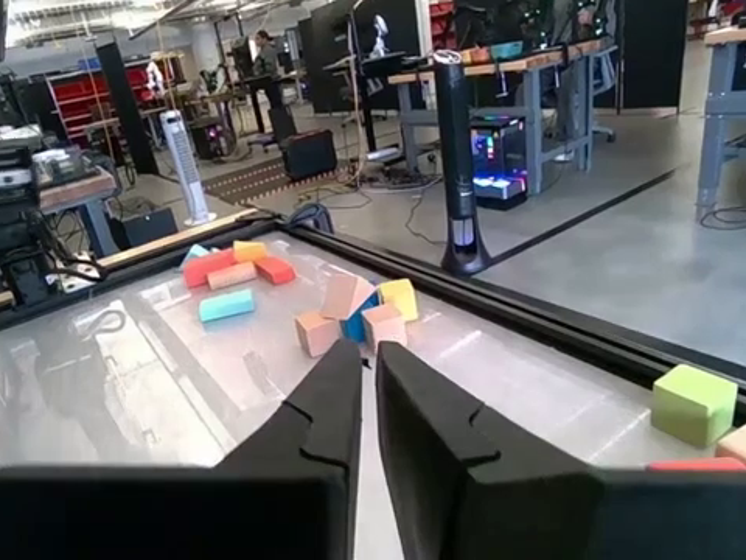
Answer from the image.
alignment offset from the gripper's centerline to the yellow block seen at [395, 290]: 67 mm right; 123 mm down
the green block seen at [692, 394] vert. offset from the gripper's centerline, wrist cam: 106 mm down
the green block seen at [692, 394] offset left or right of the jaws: 206 mm right
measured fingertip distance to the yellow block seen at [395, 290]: 373 mm
